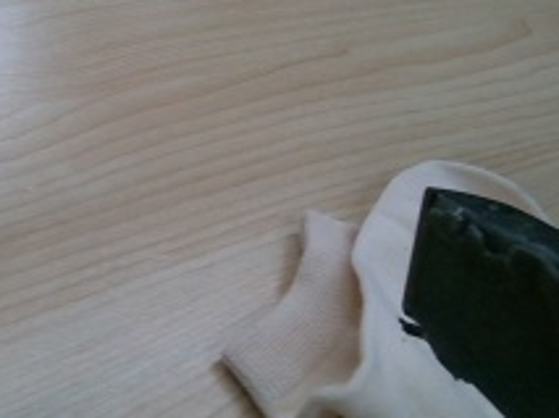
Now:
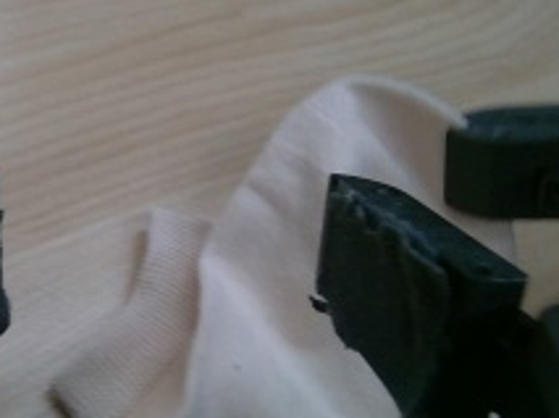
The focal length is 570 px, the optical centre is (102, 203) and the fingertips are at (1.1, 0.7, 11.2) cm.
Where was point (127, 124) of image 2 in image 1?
[249, 155]
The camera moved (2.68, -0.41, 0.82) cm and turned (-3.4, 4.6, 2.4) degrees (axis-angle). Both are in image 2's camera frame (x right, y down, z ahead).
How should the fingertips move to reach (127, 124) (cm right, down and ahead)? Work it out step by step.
Same point in image 1: (249, 155)
Lens distortion: small
With the camera's turn undone = (249, 155) rotated by (3.4, -4.6, -2.4) degrees = (199, 117)
Shift in x = 199 - 127 = 72 px
Pixels from centre = 199 - 102 = 97 px
Depth = (focal length × move right - pixels from centre × move ahead) / shift = (570 × 2.68 - 97 × 0.82) / 72 = (1527.6 - 79.54) / 72 = 1448.06 / 72 = 20.1 cm
Right of the camera = (x - centre x) × depth / focal length = (127 - 102) × 20.1 / 570 = 0.9 cm
Down from the camera = (y - centre y) × depth / focal length = (124 - 203) × 20.1 / 570 = -2.8 cm
From the fingertips = (right, down, depth) - fingertips = (0.9, -2.8, 20.1) - (1.1, 0.7, 11.2) = (-0.2, -3.5, 8.9) cm
Between the fingers? no
